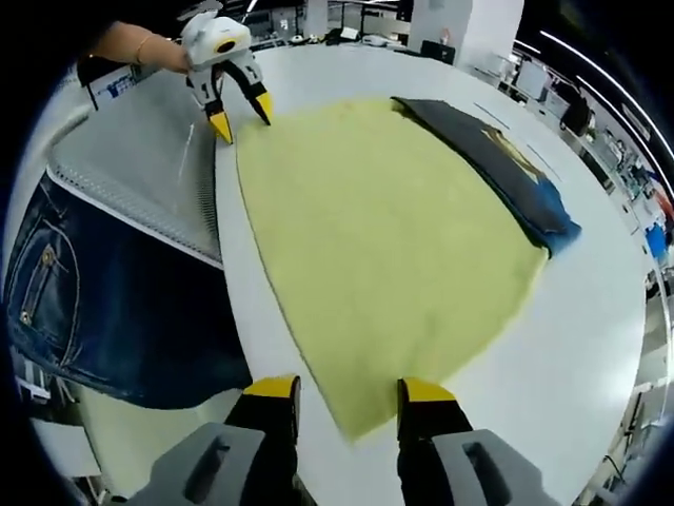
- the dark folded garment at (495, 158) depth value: 0.233 meters
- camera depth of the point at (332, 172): 0.194 meters
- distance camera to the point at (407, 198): 0.183 meters
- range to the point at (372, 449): 0.102 meters
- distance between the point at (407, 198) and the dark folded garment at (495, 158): 0.194 meters
